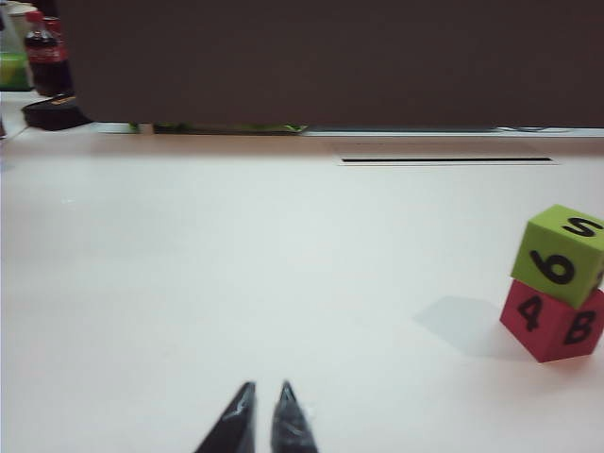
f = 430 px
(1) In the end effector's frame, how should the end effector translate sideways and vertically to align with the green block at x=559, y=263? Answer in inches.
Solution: 7.2in to the right and 3.5in down
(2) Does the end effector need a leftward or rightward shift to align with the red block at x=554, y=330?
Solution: right
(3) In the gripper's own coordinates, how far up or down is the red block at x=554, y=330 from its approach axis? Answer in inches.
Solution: 5.4in down
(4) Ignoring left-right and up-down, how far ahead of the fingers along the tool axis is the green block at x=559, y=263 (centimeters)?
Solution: 19.0cm
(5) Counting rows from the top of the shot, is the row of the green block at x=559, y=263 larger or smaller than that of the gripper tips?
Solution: smaller
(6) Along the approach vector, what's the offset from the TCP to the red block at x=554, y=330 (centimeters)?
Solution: 17.4cm
